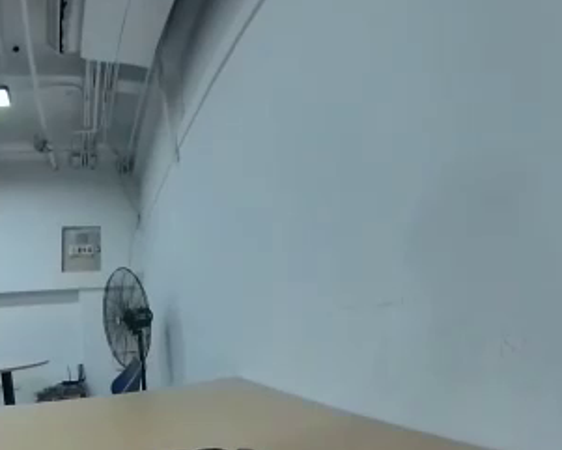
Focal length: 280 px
From where the picture was taken, the spot at pixel 77,131 is about eight feet away.
Of the spot at pixel 25,90 and the spot at pixel 441,122, the shallower in depth is the spot at pixel 441,122.
The spot at pixel 86,359 has a depth from the camera of eight feet.
The spot at pixel 77,131 and the spot at pixel 25,90 sit about two feet from each other.
Between the spot at pixel 198,340 and the spot at pixel 441,122, the distance is four feet.
Between the spot at pixel 47,260 and the spot at pixel 198,340, the more distant from the lens is the spot at pixel 47,260.
Looking through the camera, the spot at pixel 55,243 is about nine feet away.
